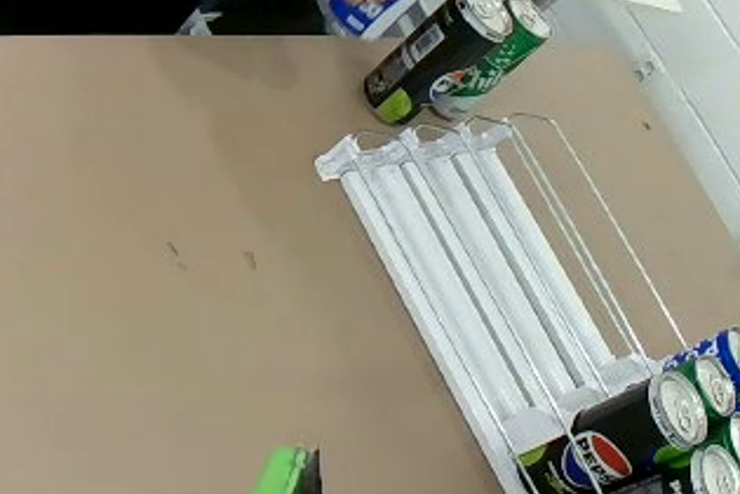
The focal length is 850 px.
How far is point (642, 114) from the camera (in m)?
1.138
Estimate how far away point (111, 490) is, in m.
0.410
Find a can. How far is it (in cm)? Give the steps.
Position in the image: (459, 34)
Endpoints: (373, 110), (496, 1)
Apparent size = √((496 − 373)² + (110 − 1)²) = 164 px
True size ≈ 13.9 cm
Depth = focal length × true size ÷ apparent size = 850 × 13.9 ÷ 164 = 72.0 cm
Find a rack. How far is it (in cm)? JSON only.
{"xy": [515, 309], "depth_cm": 71.1}
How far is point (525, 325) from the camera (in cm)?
71.1
